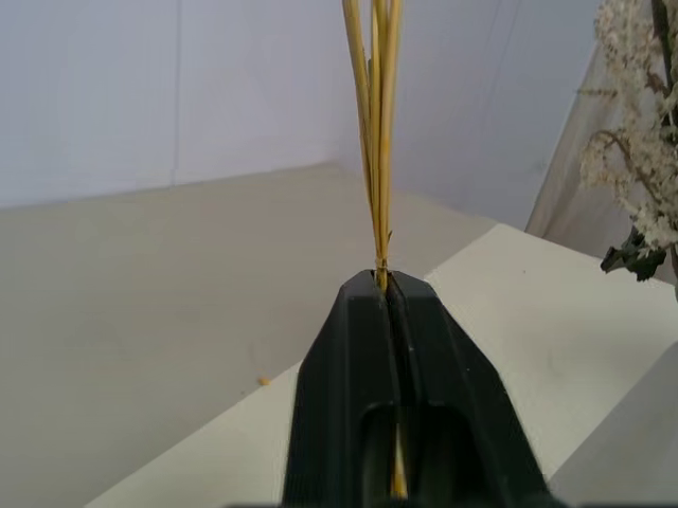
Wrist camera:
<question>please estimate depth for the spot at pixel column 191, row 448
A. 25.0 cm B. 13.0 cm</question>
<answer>A. 25.0 cm</answer>
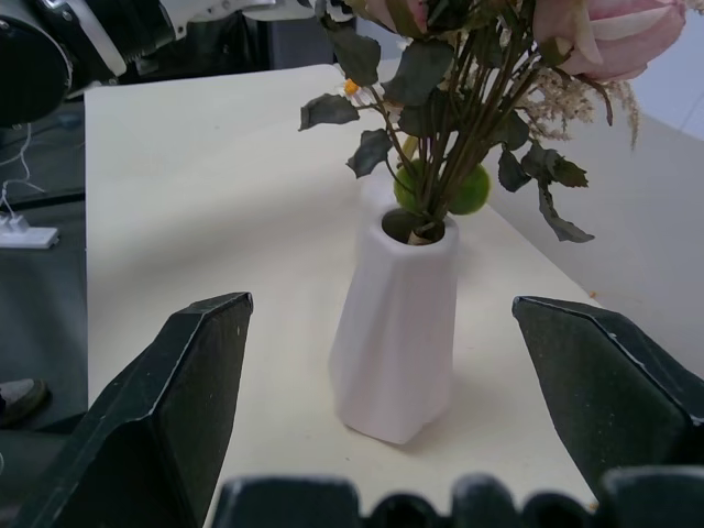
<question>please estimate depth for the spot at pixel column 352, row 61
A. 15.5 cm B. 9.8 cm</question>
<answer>A. 15.5 cm</answer>
